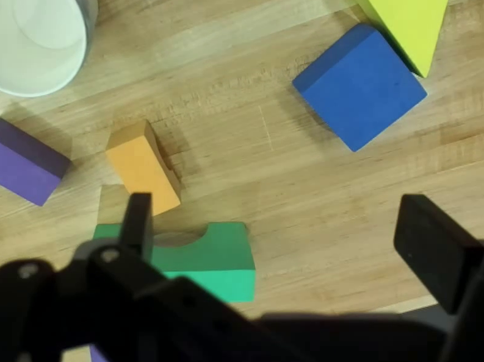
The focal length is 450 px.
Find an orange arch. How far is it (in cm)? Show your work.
Position in the image: (144, 167)
Endpoints: (122, 128), (164, 211)
Span in pixels = sqrt((164 - 122)^2 + (211 - 128)^2) = 93 px
Actual span ≈ 8.3 cm
Depth = focal length * actual span / span in pixels = 450 * 8.3 / 93 = 40.2 cm
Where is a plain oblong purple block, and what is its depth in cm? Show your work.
Position in the image: (13, 167)
Endpoints: (3, 186), (33, 137)
Span in pixels = sqrt((33 - 3)^2 + (186 - 137)^2) = 57 px
Actual span ≈ 5.0 cm
Depth = focal length * actual span / span in pixels = 450 * 5.0 / 57 = 39.5 cm
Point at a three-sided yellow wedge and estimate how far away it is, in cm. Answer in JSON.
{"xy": [406, 14], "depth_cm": 33.3}
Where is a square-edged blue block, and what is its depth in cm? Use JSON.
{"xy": [361, 91], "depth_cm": 36.0}
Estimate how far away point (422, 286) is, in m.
0.497
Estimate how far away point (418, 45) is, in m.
0.343
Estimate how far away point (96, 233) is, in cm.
44.5
